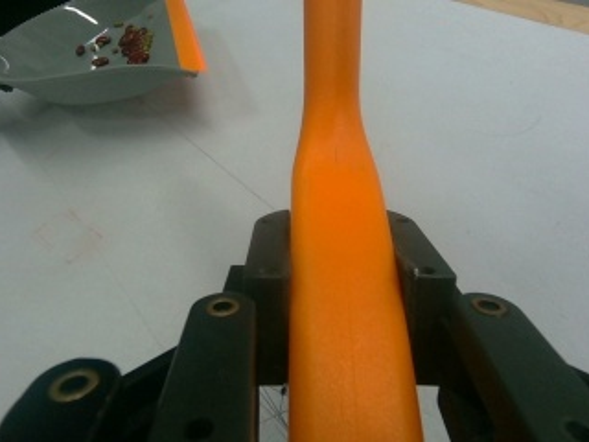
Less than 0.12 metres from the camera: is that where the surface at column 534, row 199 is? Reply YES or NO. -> NO
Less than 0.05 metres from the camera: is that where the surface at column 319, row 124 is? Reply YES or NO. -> NO
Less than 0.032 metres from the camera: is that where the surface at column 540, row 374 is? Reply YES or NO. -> NO
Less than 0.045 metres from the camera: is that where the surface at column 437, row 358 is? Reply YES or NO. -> NO
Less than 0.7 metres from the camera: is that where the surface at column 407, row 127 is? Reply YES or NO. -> YES
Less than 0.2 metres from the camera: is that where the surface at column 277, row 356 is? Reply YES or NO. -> YES
